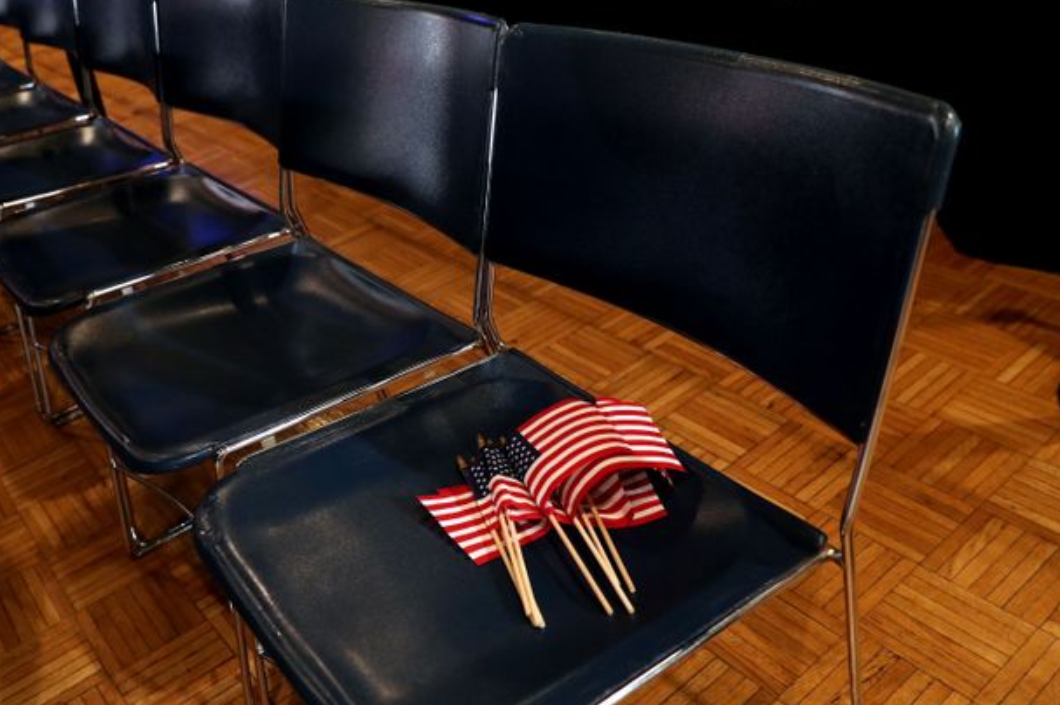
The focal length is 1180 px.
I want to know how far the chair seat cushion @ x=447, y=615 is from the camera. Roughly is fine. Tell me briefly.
The chair seat cushion @ x=447, y=615 appears at a camera distance of 88 centimeters.

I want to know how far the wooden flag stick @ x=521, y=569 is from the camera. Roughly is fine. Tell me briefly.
The wooden flag stick @ x=521, y=569 appears at a camera distance of 89 centimeters.

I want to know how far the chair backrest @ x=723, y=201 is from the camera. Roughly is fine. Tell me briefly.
The chair backrest @ x=723, y=201 appears at a camera distance of 95 centimeters.

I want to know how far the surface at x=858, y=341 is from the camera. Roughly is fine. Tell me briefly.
The surface at x=858, y=341 appears at a camera distance of 87 centimeters.

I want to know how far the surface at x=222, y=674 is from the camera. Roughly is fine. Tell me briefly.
The surface at x=222, y=674 appears at a camera distance of 133 centimeters.

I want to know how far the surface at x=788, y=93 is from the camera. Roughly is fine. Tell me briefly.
The surface at x=788, y=93 appears at a camera distance of 88 centimeters.

